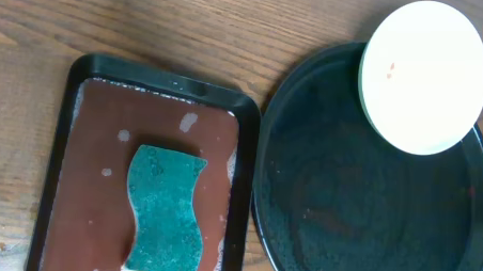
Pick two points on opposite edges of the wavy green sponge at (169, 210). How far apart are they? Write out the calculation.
Real span ≈ 5.9 cm
Opposite edges: (133, 209), (195, 212)
Apparent span = √((195 − 133)² + (212 − 209)²) = 62 px
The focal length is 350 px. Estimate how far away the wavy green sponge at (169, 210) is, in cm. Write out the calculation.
Distance = focal length × real span ÷ apparent span = 350 × 5.9 ÷ 62 = 33.3 cm
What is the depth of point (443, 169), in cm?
46.4
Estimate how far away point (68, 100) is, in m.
0.33
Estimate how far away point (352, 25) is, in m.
0.45
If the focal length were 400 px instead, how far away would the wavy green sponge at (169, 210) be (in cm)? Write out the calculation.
Distance = focal length × real span ÷ apparent span = 400 × 5.9 ÷ 62 = 38.1 cm
